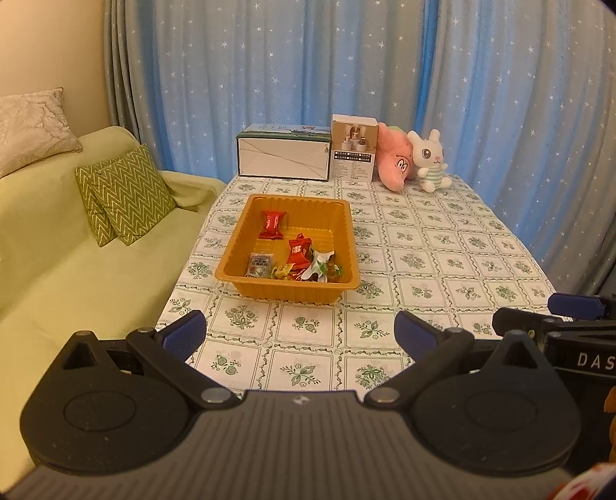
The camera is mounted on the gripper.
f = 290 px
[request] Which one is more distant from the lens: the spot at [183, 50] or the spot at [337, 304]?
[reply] spot at [183, 50]
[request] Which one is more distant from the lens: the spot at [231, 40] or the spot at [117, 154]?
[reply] spot at [117, 154]
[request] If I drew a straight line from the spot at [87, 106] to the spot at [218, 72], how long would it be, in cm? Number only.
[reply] 80.6
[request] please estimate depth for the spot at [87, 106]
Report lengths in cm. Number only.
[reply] 111.1
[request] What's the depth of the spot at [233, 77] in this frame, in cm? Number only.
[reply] 106.0
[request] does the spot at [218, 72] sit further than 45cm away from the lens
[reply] Yep
